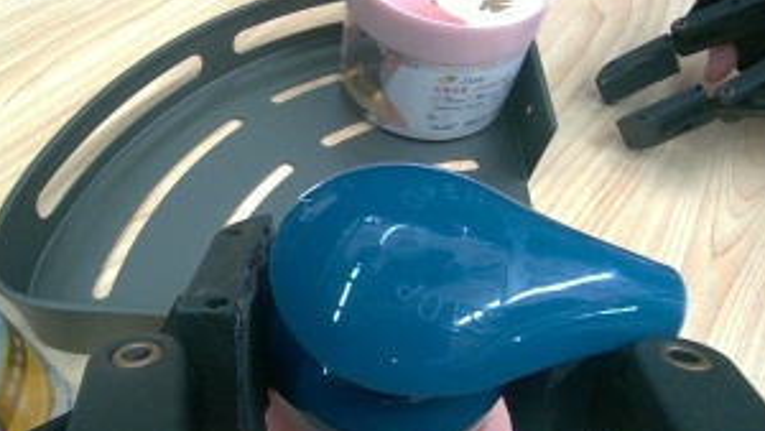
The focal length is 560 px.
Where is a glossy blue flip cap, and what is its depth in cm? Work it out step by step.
Position in the image: (444, 292)
Opposite edges: (271, 281), (682, 281)
Apparent span = 682 - 271 = 411 px
True span ~ 5.9 cm
Distance from the camera = focal length * true span / apparent span = 560 * 5.9 / 411 = 8.0 cm
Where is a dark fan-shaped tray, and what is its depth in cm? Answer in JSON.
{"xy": [223, 126], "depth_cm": 28.7}
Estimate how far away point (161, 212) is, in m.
0.26
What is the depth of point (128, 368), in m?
0.07
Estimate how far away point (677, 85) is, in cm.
32.8
